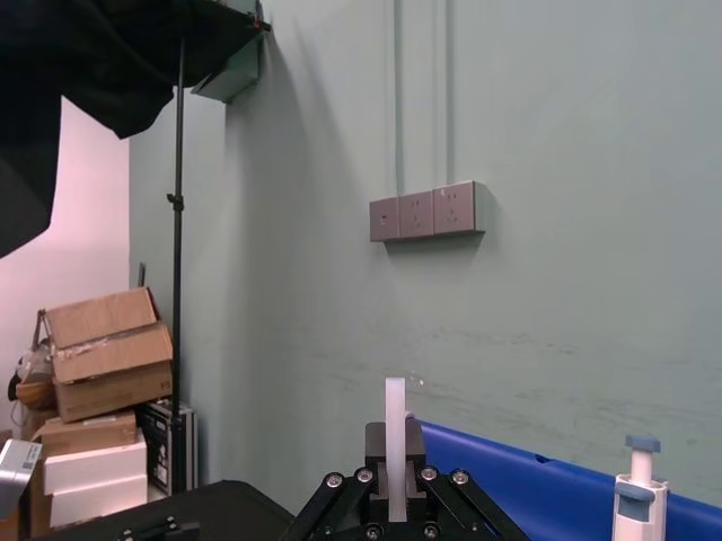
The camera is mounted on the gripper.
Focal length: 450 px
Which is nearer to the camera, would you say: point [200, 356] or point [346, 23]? point [346, 23]
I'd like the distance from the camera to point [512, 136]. around 742mm
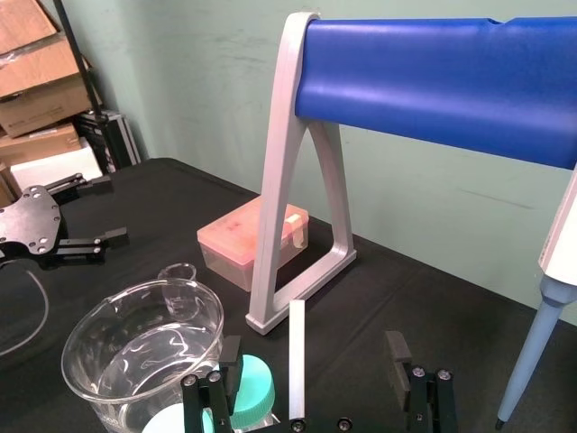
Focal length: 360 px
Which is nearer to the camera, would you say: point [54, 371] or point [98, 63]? point [54, 371]
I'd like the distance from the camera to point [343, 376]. around 313mm
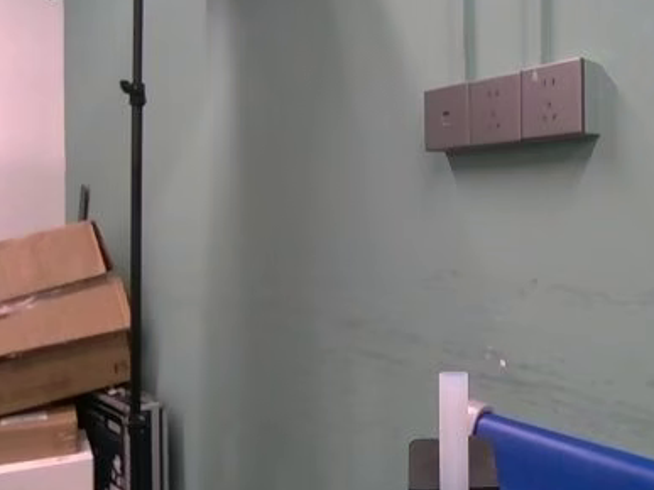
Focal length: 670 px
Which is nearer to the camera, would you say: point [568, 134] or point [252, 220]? point [568, 134]
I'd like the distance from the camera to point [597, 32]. around 732mm
